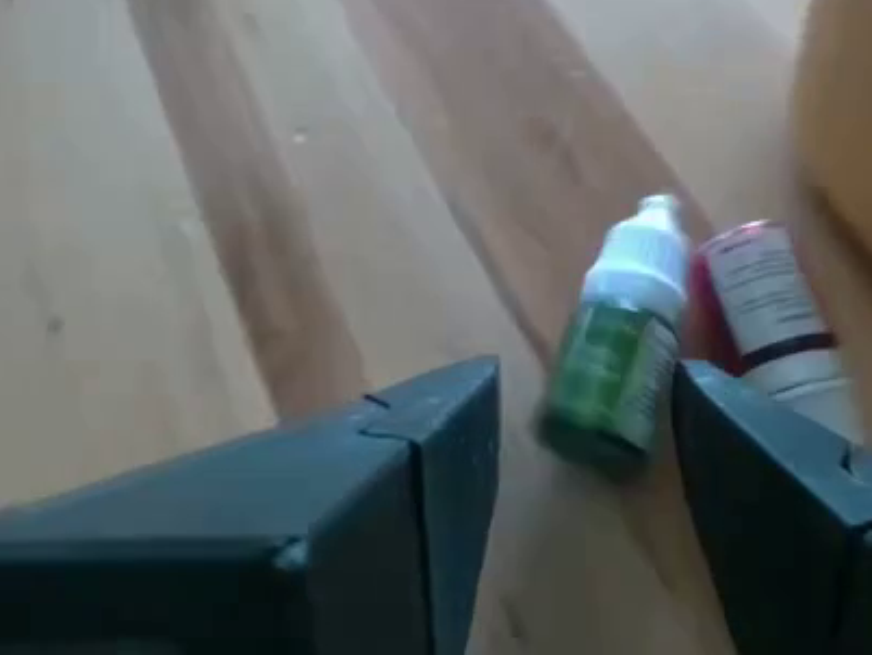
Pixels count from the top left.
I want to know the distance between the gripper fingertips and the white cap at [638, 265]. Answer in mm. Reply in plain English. The white cap at [638, 265] is 20 millimetres away.
